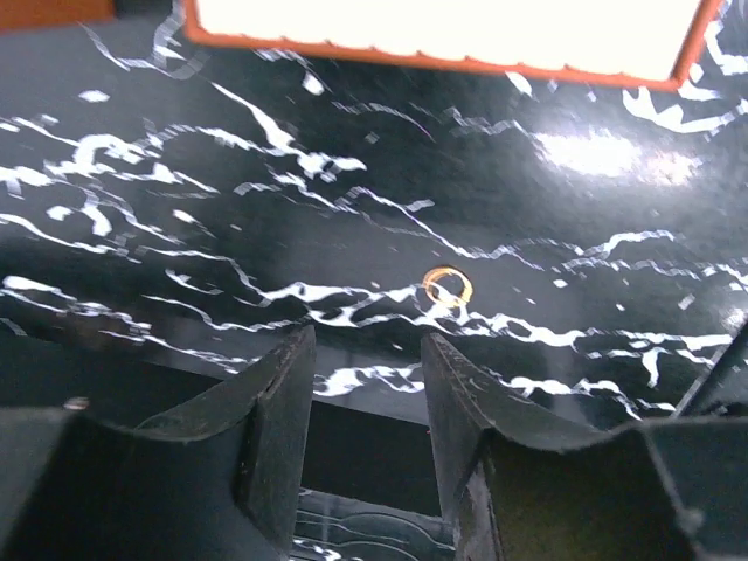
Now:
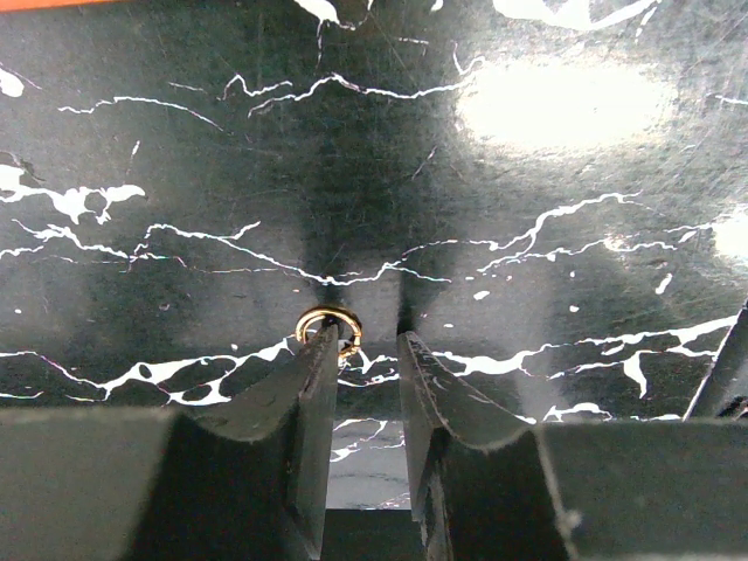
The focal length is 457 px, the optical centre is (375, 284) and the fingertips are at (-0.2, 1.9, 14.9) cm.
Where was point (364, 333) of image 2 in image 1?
[472, 293]
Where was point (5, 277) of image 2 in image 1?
[241, 202]
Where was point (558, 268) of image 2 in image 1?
[617, 276]
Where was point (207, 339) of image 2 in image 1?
[357, 275]
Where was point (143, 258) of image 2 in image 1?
[342, 210]
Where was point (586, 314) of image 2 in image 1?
[627, 313]
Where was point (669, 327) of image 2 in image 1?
[681, 334]
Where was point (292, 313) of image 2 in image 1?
[426, 268]
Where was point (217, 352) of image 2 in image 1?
[360, 286]
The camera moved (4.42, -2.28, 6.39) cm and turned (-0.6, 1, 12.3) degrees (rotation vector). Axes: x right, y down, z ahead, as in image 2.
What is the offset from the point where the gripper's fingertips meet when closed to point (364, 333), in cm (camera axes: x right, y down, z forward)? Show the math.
Match in image 1: (472, 293)
Lens distortion: small
With the camera's turn undone = (472, 293) rotated by (0.6, -1, -12.3) degrees = (463, 268)
Parallax in x = 463 − 364 = 99 px
Pixels from centre = 463 − 375 = 88 px
Depth = (focal length × move right − pixels from centre × move ahead) ÷ parallax = (457 × 4.42 − 88 × 6.39) ÷ 99 = (2019.94 − 562.32) ÷ 99 = 1457.62 ÷ 99 = 14.7 cm
Right of the camera = (x − centre x) × depth ÷ focal length = (364 − 375) × 14.7 ÷ 457 = -0.4 cm
Down from the camera = (y − centre y) × depth ÷ focal length = (333 − 284) × 14.7 ÷ 457 = 1.6 cm
Offset = (right, down, depth) − fingertips = (-0.4, 1.6, 14.7) − (-0.2, 1.9, 14.9) = (-0.2, -0.3, -0.2) cm
Between the fingers? yes
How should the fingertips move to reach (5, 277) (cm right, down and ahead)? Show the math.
Match in image 1: (241, 202)
Lens distortion: small
With the camera's turn undone = (241, 202) rotated by (0.6, -1, -12.3) degrees = (217, 228)
Parallax in x = 217 − 5 = 212 px
Pixels from centre = 217 − 375 = -158 px
Depth = (focal length × move right − pixels from centre × move ahead) ÷ parallax = (457 × 4.42 − (-158) × 6.39) ÷ 212 = (2019.94 − (-1009.62)) ÷ 212 = 3029.56 ÷ 212 = 14.3 cm
Right of the camera ≈ -11.8 cm
Down from the camera ≈ -0.2 cm
Offset = (right, down, depth) − fingertips = (-11.8, -0.2, 14.3) − (-0.2, 1.9, 14.9) = (-11.6, -2.1, -0.6) cm
Between the fingers? no
